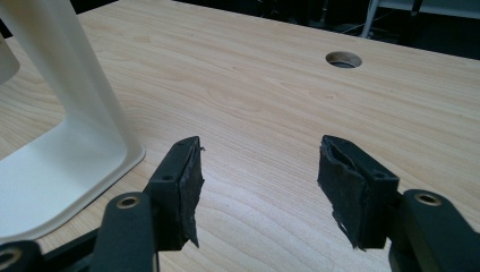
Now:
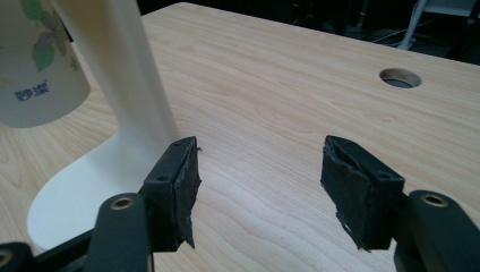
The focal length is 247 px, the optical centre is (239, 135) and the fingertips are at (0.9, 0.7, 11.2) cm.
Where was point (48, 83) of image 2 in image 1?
out of view
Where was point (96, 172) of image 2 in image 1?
[41, 160]
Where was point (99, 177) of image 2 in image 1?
[43, 164]
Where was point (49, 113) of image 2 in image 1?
out of view
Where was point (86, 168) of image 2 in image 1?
[30, 157]
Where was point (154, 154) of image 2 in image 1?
[105, 141]
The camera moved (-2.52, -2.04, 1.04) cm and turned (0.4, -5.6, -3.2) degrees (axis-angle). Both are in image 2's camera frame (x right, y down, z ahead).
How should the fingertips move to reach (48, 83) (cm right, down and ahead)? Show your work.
Match in image 1: out of view, so can't triangulate
Depth: about 13.3 cm
Right of the camera: about -10.4 cm
Down from the camera: about -2.9 cm
From the fingertips = (right, down, depth) - fingertips = (-10.4, -2.9, 13.3) - (0.9, 0.7, 11.2) = (-11.3, -3.6, 2.1) cm
Between the fingers? no
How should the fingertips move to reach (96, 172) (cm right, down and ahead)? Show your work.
Match in image 1: (41, 160)
Lens distortion: small
Corrected for the turn = (41, 160) rotated by (-0.4, 5.6, 3.2) degrees = (77, 150)
Disparity in y = 150 - 172 = -22 px
Pixels from centre = 150 - 135 = 15 px
Depth = (focal length * move down - pixels from centre * move ahead) / disparity = (247 * (-2.04) - 15 * 1.04) / (-22) = (-503.88 - 15.6) / (-22) = -519.48 / (-22) = 23.6 cm
Right of the camera: about -13.8 cm
Down from the camera: about 3.6 cm
From the fingertips = (right, down, depth) - fingertips = (-13.8, 3.6, 23.6) - (0.9, 0.7, 11.2) = (-14.7, 2.9, 12.4) cm
Between the fingers? no
